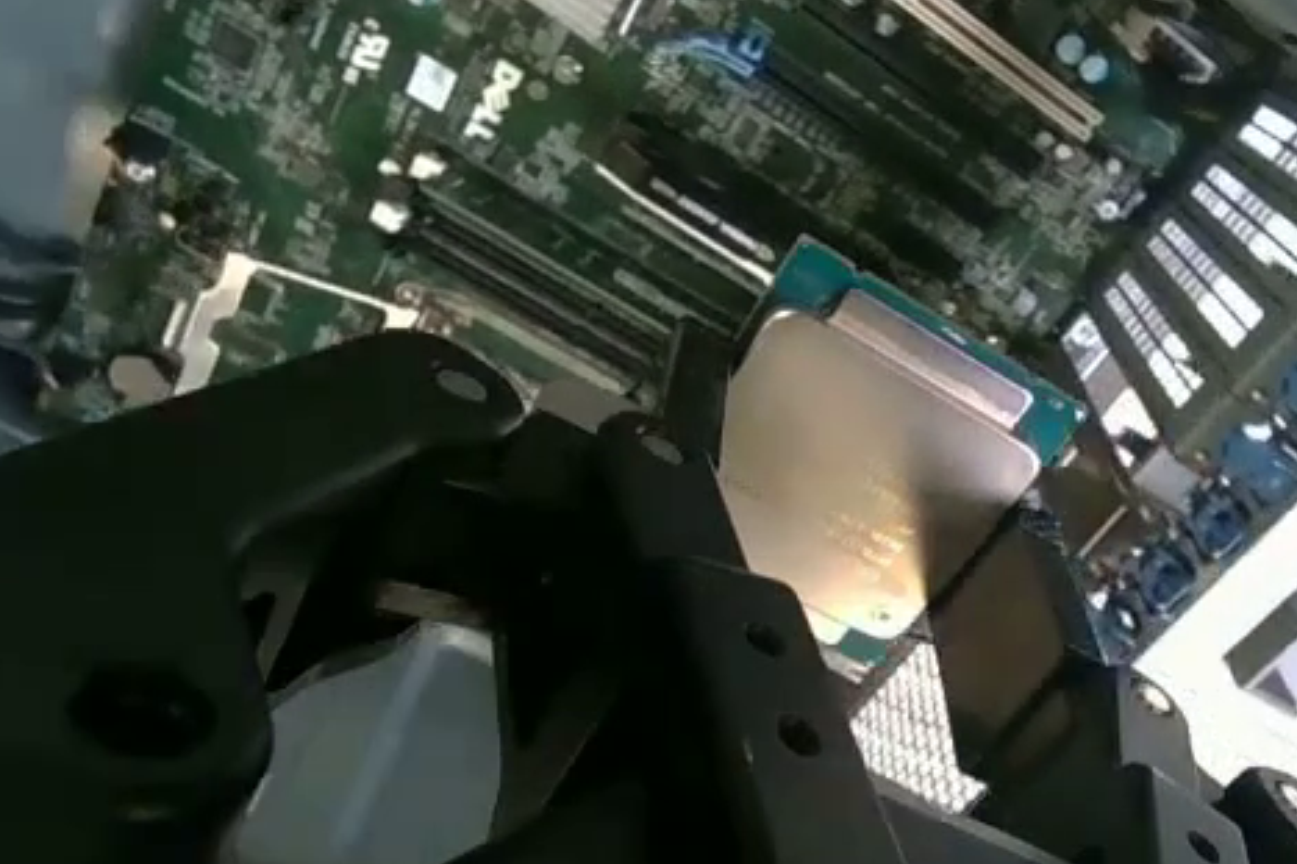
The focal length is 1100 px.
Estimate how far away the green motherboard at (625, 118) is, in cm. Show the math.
Real size ≈ 33.7 cm
Opposite edges: (129, 118), (1217, 118)
Size in pixels = 1217 - 129 = 1088 px
Depth = focal length × real size / size in pixels = 1100 × 33.7 / 1088 = 34.1 cm
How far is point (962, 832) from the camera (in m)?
0.09
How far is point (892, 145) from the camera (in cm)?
34.3
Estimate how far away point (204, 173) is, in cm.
34.7
